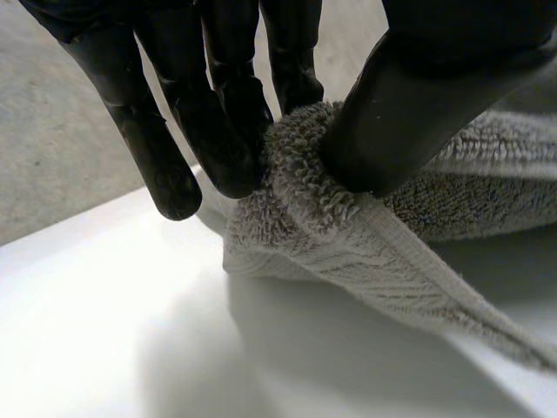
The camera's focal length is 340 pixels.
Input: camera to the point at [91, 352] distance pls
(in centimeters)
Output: 24.0
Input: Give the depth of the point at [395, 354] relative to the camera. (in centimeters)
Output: 16.9
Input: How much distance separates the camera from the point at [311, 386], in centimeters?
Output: 16.7
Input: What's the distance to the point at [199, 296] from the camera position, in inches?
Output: 10.2
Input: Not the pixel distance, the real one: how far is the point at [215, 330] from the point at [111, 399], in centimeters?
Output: 6.9
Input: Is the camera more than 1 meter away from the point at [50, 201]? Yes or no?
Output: no
